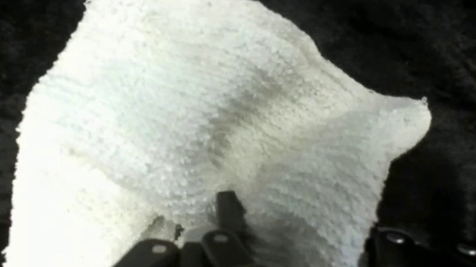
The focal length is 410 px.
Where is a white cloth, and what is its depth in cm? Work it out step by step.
Position in the image: (163, 99)
Edges: (20, 123), (375, 212)
Apparent size = √((375 - 20)² + (212 - 123)²) = 366 px
Actual size ≈ 13.0 cm
Depth = focal length × actual size / apparent size = 410 × 13.0 / 366 = 14.6 cm
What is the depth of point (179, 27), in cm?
15.0
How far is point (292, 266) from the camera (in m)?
0.13
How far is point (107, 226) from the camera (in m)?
0.16
